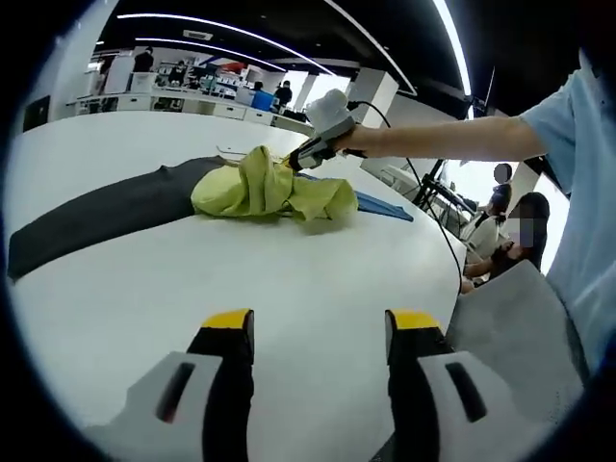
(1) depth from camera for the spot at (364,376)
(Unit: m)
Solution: About 0.135 metres
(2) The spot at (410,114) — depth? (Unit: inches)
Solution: About 163.7 inches
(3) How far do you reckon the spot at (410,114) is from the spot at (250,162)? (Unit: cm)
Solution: About 534.6 centimetres
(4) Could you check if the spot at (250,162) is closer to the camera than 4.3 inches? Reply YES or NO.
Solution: NO
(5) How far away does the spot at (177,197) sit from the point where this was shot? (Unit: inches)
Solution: About 8.9 inches
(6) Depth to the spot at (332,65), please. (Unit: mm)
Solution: About 4223 millimetres
